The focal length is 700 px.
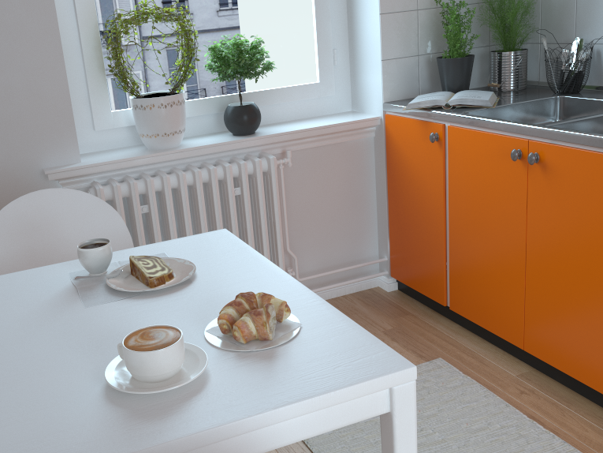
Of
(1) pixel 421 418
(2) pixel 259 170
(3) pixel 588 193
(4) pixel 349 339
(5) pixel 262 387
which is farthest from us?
(2) pixel 259 170

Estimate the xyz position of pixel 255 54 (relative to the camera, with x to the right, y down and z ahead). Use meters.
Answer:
(-0.18, -0.69, 2.78)

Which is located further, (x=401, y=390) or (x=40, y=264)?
(x=40, y=264)

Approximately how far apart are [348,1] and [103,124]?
1208 millimetres

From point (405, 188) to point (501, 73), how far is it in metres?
0.63

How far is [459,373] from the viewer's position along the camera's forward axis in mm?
2515

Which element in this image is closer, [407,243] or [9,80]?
[9,80]

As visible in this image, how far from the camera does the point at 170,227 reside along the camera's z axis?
2.68 metres

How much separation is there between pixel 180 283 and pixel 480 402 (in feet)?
4.30

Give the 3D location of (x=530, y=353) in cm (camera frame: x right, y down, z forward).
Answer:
(79, 44, 249)

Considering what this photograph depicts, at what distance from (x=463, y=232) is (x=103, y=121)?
4.83 ft

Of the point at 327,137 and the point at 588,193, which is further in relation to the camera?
the point at 327,137

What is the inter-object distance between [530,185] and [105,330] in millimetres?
1573

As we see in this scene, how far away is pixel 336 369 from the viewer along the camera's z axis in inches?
41.7

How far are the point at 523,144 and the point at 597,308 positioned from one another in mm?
558

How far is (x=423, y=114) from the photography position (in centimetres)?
277

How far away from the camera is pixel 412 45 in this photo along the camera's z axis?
301cm

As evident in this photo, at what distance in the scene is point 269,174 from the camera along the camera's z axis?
9.34 ft

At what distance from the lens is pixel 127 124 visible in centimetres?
279

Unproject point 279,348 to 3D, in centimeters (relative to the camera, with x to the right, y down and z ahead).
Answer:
(-4, 20, 114)

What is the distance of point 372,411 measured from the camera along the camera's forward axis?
3.46ft

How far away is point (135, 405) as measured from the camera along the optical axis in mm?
995

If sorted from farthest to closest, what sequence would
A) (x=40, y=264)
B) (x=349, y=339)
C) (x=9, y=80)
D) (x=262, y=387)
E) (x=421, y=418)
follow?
(x=9, y=80)
(x=421, y=418)
(x=40, y=264)
(x=349, y=339)
(x=262, y=387)
